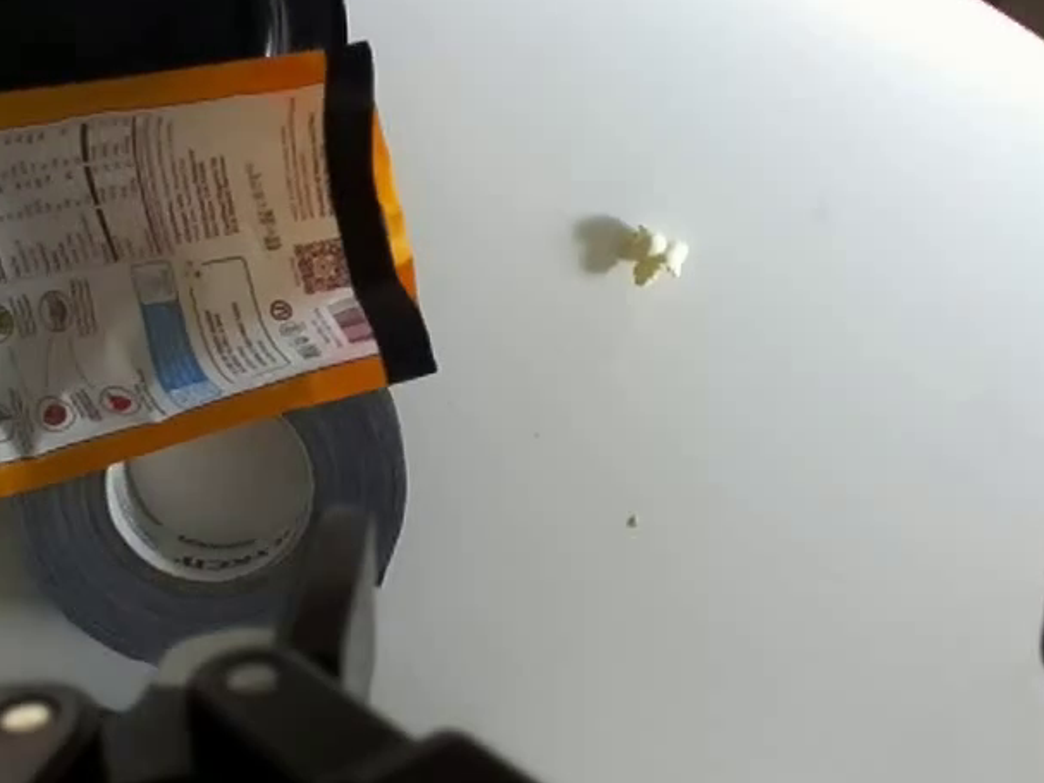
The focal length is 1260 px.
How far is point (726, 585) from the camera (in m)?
0.571
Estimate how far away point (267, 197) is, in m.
0.423
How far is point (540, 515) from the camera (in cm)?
55.8
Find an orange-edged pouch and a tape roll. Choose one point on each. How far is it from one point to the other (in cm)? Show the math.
Orange-edged pouch: pixel (143, 228), depth ≈ 43.7 cm
Tape roll: pixel (152, 589), depth ≈ 50.4 cm
Offset in the image plane ≈ 13.5 cm
Depth offset = 50.4 − 43.7 = 6.7 cm
Total distance = √(offset in the image plane² + depth offset²) = √(13.5² + 6.7²) = 15.1 cm
